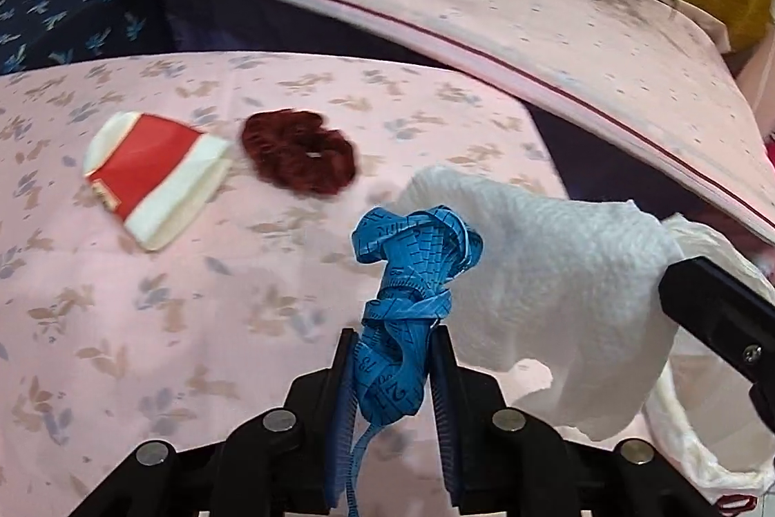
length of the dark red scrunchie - 8.9 cm
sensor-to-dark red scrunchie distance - 28.0 cm
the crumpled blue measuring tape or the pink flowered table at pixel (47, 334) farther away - the pink flowered table
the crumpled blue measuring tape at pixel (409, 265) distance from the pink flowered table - 23.0 cm
